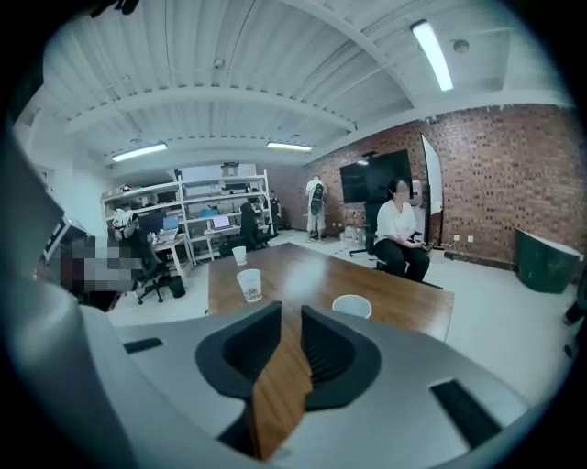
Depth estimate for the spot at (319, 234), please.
Maybe 3.61 m.

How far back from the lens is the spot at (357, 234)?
Looks like 2.77 m.

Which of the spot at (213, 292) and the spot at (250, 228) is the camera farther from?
The spot at (250, 228).

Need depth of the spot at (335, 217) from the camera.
Maybe 3.75 m.

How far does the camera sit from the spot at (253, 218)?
2.20 m or so.

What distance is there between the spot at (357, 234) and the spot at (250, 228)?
The distance is about 2.13 m.

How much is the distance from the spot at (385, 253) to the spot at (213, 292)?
Straight line: 1.41 m.

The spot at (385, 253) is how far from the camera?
It's 1.19 m away.

